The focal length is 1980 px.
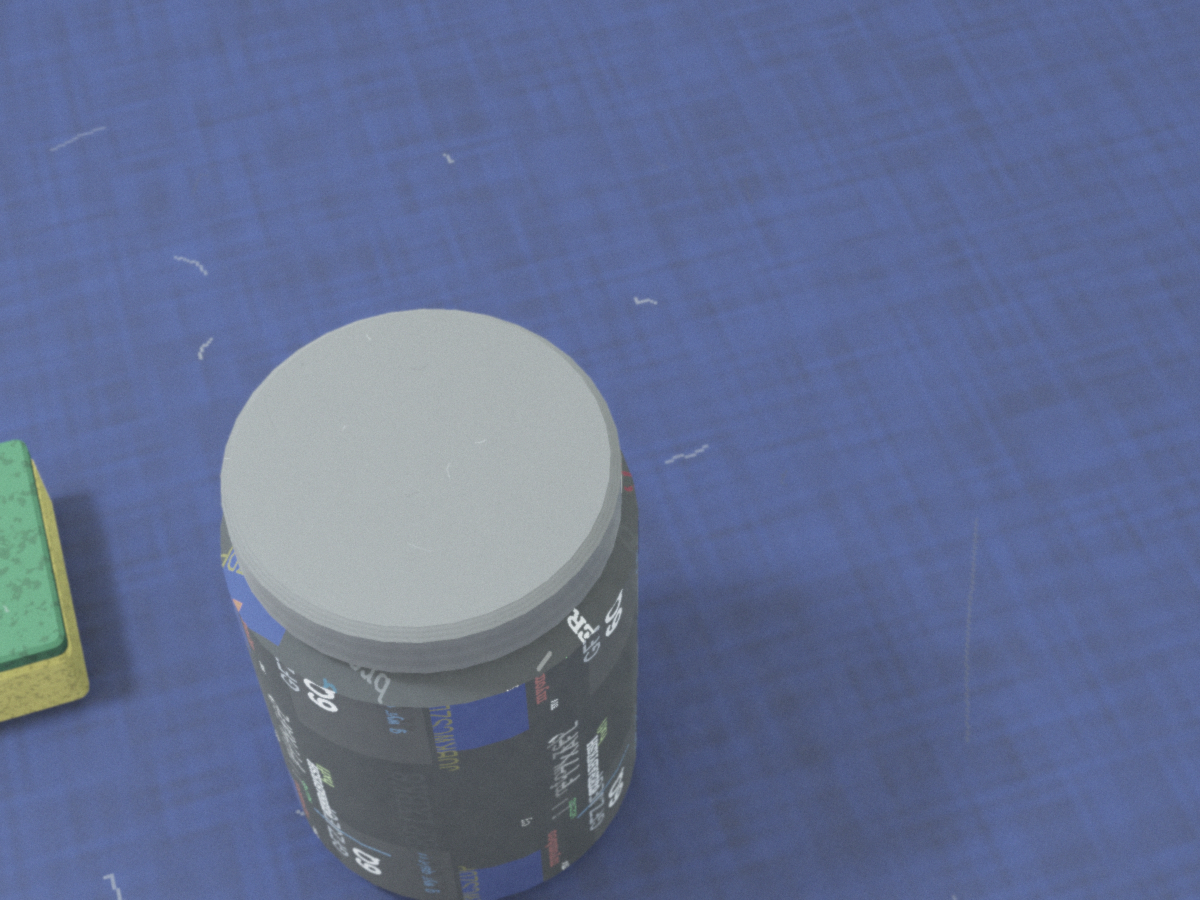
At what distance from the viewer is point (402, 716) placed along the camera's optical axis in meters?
0.353

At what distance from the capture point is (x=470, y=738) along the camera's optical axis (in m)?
0.362

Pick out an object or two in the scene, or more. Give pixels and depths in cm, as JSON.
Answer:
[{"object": "jar", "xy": [439, 598], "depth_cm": 33.9}]

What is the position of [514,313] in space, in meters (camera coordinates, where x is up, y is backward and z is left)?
(0.036, -0.524, 0.023)

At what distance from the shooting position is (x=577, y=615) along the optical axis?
1.168 feet

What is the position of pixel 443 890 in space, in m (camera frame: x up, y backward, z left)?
(-0.094, -0.420, 0.033)

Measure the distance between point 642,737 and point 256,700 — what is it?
0.296ft

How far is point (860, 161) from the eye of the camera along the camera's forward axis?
553 millimetres

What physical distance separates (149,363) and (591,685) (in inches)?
7.72

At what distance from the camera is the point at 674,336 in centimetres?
51.9

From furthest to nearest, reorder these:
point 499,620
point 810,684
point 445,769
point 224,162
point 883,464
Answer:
point 224,162 → point 883,464 → point 810,684 → point 445,769 → point 499,620

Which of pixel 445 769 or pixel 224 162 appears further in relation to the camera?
pixel 224 162

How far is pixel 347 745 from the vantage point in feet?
1.212

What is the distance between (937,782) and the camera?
44.7cm

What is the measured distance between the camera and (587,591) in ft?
1.160

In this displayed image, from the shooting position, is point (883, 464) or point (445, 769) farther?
point (883, 464)

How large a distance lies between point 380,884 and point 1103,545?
19.2 centimetres

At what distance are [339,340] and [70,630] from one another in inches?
5.00
